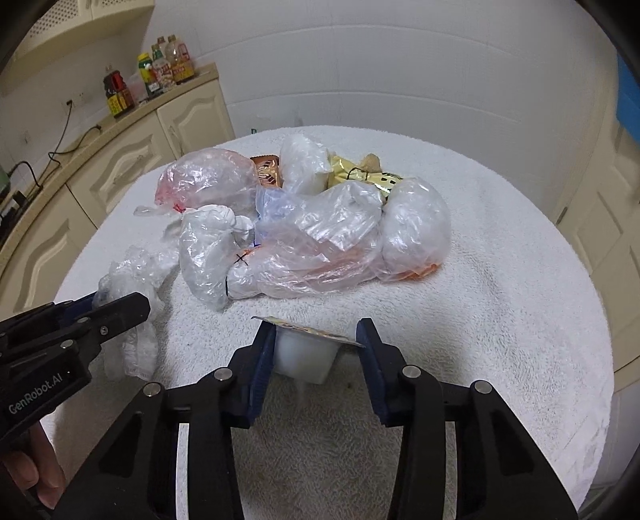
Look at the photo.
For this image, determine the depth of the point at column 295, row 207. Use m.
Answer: 0.136 m
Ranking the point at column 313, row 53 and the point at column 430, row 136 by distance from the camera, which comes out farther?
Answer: The point at column 430, row 136
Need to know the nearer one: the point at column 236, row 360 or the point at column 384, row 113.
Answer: The point at column 236, row 360
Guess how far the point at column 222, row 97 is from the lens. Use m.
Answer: 0.870 m
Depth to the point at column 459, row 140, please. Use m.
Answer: 0.810 m
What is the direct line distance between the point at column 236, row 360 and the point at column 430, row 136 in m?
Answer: 1.074 m
